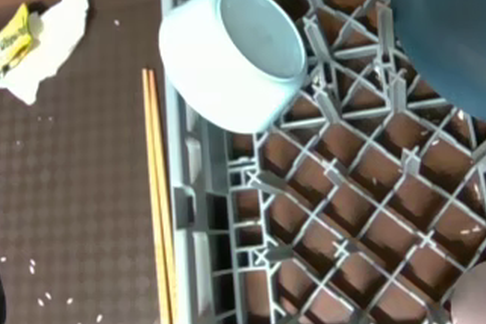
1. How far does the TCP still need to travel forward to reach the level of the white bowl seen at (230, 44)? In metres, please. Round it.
Roughly 0.25 m
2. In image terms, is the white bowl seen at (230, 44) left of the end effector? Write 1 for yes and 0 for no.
1
